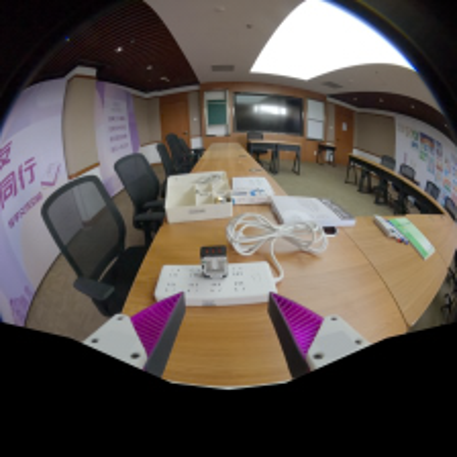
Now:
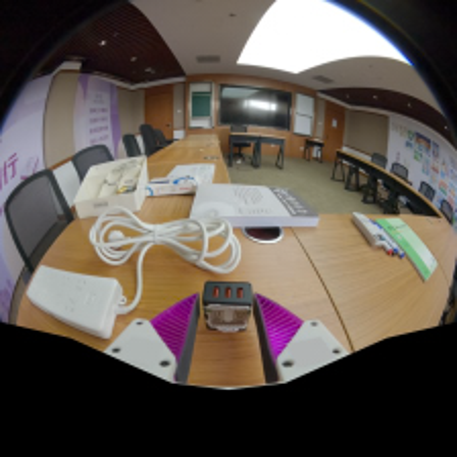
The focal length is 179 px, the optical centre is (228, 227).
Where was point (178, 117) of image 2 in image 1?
[194, 125]
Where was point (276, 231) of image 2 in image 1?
[333, 229]
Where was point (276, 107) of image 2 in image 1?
[289, 113]
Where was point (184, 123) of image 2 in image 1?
[201, 131]
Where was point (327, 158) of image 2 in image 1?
[339, 161]
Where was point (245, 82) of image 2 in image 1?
[258, 89]
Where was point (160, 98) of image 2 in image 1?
[175, 107]
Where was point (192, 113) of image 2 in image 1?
[209, 121]
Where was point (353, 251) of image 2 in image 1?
[377, 240]
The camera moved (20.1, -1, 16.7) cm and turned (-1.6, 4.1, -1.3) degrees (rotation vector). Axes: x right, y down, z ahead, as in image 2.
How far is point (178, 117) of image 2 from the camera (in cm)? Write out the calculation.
In image 1: (194, 125)
Lens distortion: too large to triangulate
Depth: about 441.2 cm
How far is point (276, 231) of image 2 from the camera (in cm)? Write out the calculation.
In image 1: (333, 229)
Lens distortion: too large to triangulate
Depth: about 35.4 cm
